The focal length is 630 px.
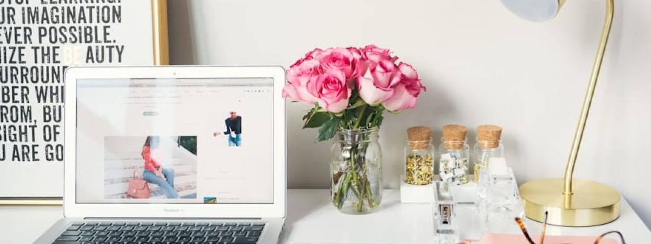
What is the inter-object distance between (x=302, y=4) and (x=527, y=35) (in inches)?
15.7

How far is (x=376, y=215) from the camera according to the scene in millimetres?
1020

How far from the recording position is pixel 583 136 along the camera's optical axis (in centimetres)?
110

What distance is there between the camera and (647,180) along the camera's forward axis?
1.10 meters

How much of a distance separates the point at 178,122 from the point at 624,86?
76cm

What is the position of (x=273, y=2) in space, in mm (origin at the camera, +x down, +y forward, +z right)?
(-213, 1124, -93)

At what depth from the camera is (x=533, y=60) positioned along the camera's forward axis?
1.09 m

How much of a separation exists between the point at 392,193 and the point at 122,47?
0.54 m

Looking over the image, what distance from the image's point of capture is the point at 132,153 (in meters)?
1.01

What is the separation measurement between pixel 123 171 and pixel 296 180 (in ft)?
1.08

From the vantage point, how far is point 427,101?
3.70ft

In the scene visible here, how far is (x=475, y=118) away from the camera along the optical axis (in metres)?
1.12

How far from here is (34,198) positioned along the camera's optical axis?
1132mm

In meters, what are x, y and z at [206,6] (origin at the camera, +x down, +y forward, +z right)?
(-0.21, 1.14, -0.21)

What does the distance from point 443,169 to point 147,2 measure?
0.59 metres

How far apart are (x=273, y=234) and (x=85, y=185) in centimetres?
32

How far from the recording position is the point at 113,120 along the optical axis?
3.31 ft

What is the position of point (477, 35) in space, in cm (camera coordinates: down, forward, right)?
(-15, 109, 27)
